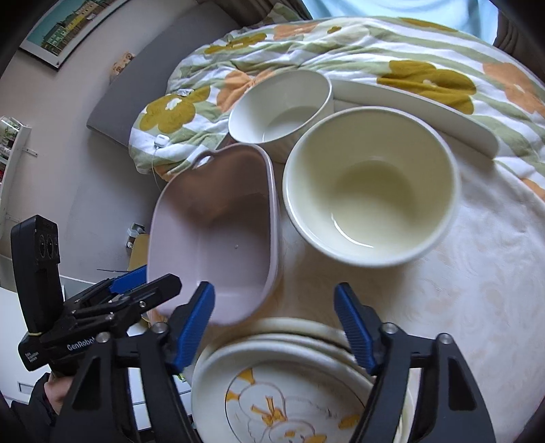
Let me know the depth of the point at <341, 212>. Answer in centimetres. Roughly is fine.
17cm
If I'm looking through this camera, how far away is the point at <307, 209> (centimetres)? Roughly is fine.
14cm
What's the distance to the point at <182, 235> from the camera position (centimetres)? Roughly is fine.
23cm
